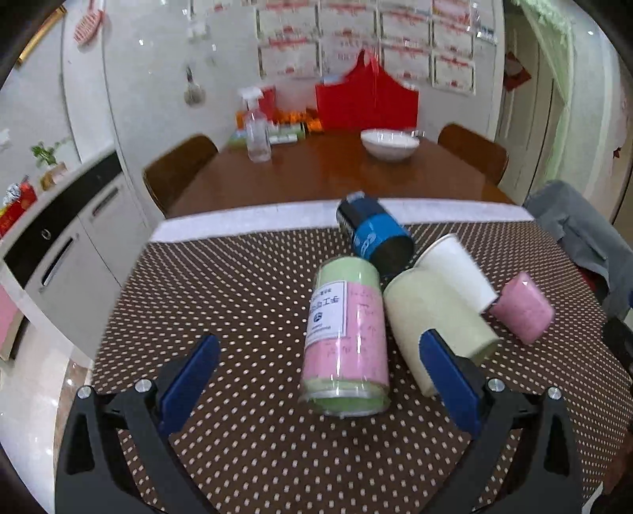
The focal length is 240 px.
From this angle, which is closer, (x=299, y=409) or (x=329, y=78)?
(x=299, y=409)

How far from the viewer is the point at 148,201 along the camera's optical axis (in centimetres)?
112.9

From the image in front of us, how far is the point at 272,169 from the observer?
568mm

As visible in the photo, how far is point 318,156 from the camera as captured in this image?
2.051 feet

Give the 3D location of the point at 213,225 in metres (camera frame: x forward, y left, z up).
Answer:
(0.392, 0.183, 0.068)

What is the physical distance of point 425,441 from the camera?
153mm

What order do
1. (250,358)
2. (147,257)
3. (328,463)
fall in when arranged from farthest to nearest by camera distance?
(147,257) > (250,358) > (328,463)

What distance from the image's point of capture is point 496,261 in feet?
0.993

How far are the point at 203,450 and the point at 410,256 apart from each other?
28.3 centimetres

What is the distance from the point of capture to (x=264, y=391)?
0.646ft

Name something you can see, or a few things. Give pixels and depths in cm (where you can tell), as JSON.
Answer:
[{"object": "pale green cup", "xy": [439, 327]}, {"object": "small pink cup", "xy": [522, 308], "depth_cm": 18.9}, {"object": "blue-and-black cup", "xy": [374, 233], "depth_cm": 26.7}, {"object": "pink-and-green cup", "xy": [343, 335], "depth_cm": 16.7}, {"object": "white paper cup", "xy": [454, 269], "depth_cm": 22.0}]

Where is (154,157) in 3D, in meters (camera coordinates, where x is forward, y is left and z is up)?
(0.971, 0.855, 0.562)

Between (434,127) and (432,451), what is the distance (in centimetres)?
133.4

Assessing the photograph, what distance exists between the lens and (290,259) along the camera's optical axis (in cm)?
32.2

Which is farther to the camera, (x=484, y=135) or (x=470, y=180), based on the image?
(x=484, y=135)

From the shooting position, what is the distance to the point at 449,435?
0.153 m

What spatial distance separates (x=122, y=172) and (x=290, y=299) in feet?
4.422

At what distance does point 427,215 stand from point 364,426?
351 millimetres
